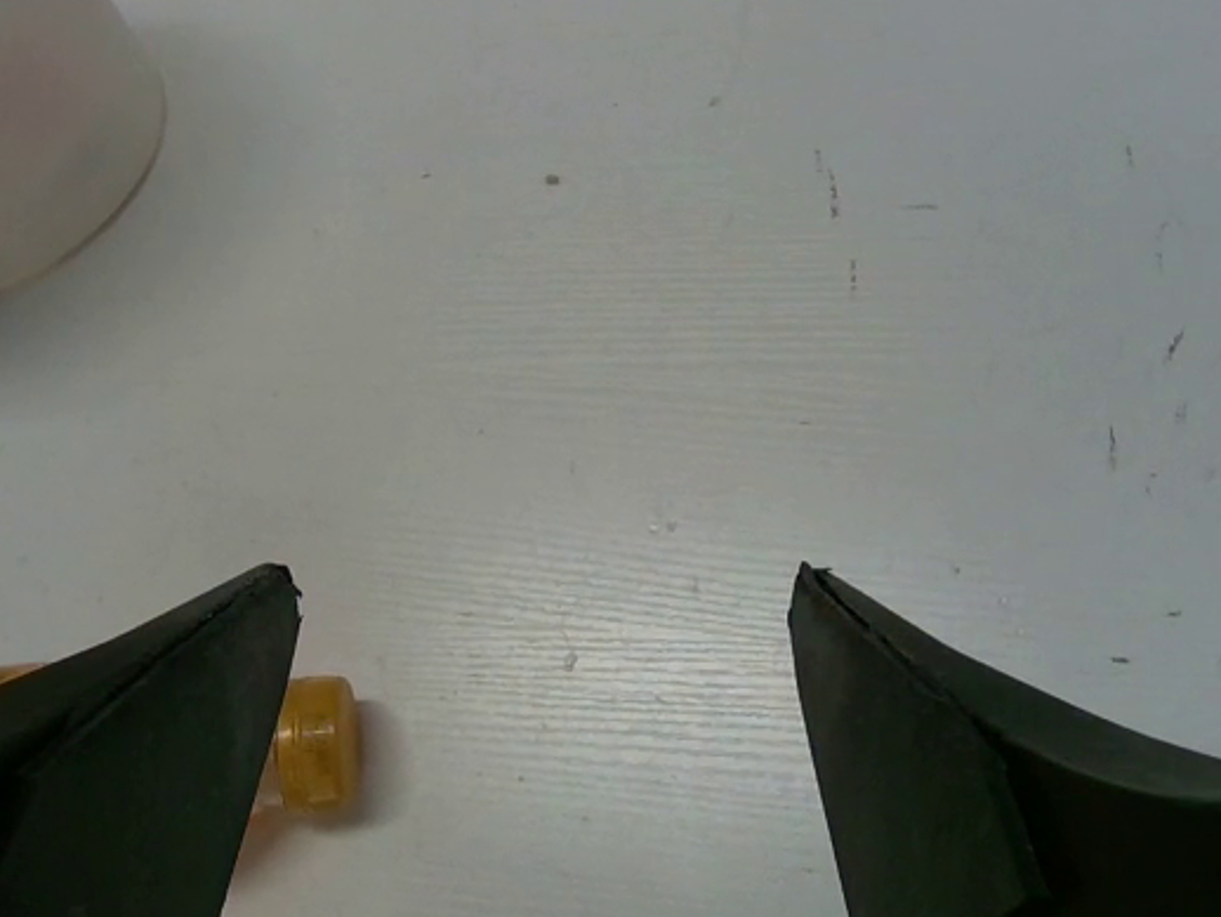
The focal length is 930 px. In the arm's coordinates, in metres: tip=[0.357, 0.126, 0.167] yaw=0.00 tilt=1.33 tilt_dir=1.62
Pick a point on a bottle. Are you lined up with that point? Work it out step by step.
Bottle: at (309, 779)
Spot straight below the gripper: (655, 746)
Gap right in the image ≈ -0.096 m
Gap up in the image ≈ -0.013 m
Image right, in the arm's axes = (cos(yaw), sin(yaw)) = (cos(0.00), sin(0.00)) = (1.000, 0.000)
Image up, in the arm's axes = (-sin(yaw), cos(yaw)) = (0.000, 1.000)
Move = gap right · image right + gap up · image up = -0.096 · (1.000, 0.000) + (-0.013) · (0.000, 1.000) = (-0.096, -0.013) m
Target = tip + move = (0.357, 0.126) + (-0.096, -0.013) = (0.261, 0.113) m
Distance to move = √((-0.096)² + (-0.013)²) = 0.097 m
Lined up (within 0.02 m)? 0.097 ≥ 0.02, so no
